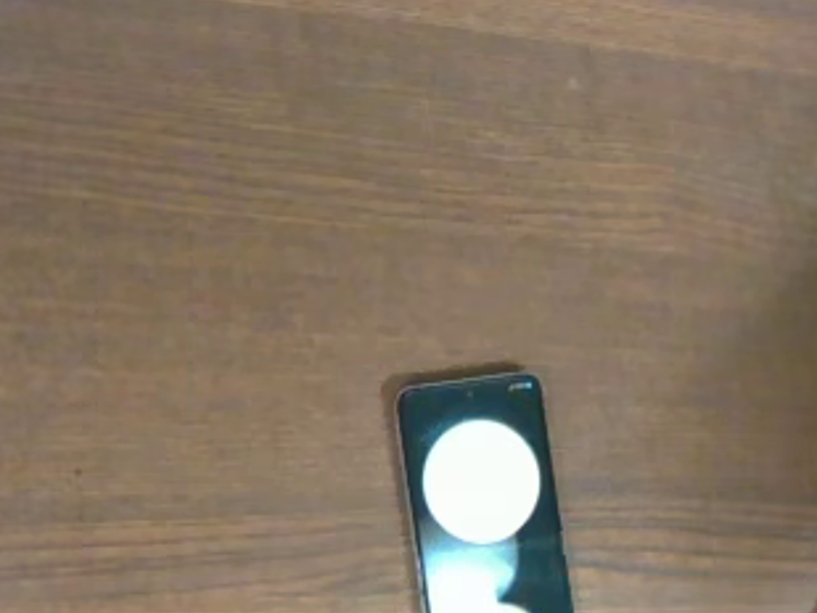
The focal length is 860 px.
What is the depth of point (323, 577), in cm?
38.6
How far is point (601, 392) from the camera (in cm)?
42.5
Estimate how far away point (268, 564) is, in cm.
38.0
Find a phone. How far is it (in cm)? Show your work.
Position in the image: (469, 418)
Endpoints: (418, 567), (562, 547)
Size in the image = √((562 - 418)² + (567 - 547)²) = 145 px
True size ≈ 7.0 cm
Distance = focal length × true size / size in the image = 860 × 7.0 / 145 = 41.5 cm
